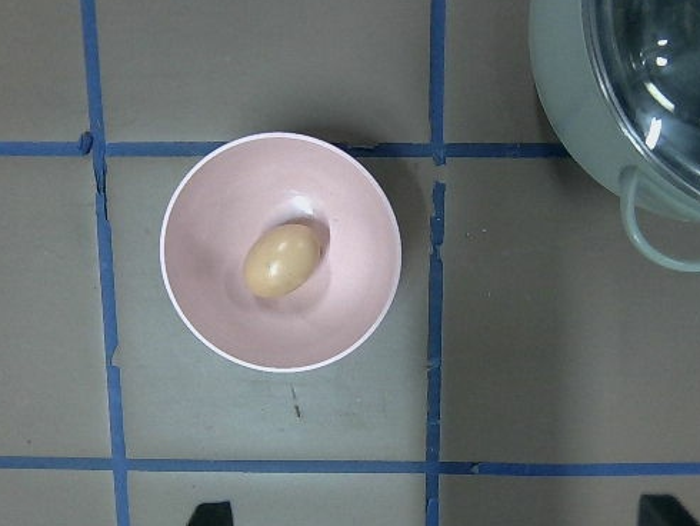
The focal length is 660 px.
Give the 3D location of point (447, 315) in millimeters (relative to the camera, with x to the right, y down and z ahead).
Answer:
(68, 36, 457)

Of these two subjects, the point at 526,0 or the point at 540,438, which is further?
the point at 540,438

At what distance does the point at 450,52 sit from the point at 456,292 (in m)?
0.159

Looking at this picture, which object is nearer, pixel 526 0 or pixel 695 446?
pixel 526 0

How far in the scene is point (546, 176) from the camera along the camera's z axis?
438 mm

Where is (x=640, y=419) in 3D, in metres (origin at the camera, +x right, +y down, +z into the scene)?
(0.207, 0.112, 0.460)

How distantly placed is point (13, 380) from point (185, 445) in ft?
0.428

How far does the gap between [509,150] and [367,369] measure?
0.589ft

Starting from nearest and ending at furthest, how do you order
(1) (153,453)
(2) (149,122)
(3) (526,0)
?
(3) (526,0)
(2) (149,122)
(1) (153,453)

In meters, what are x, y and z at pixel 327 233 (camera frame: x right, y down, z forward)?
(-0.015, -0.020, 0.448)

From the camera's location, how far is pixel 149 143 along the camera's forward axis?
452 millimetres

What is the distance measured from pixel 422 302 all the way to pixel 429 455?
113mm

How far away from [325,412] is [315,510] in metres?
0.077

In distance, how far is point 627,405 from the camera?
0.459 m

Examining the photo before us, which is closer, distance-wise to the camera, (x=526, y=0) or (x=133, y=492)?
(x=526, y=0)

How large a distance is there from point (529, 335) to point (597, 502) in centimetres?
13.8

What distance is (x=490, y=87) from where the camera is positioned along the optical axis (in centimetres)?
43.1

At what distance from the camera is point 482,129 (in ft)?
1.430

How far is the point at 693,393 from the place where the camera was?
0.455 metres

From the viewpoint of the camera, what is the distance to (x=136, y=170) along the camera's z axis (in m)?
0.455

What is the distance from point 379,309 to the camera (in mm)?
404

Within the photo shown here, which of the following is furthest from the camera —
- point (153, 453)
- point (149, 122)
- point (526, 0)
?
point (153, 453)

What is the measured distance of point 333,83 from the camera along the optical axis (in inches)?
17.24
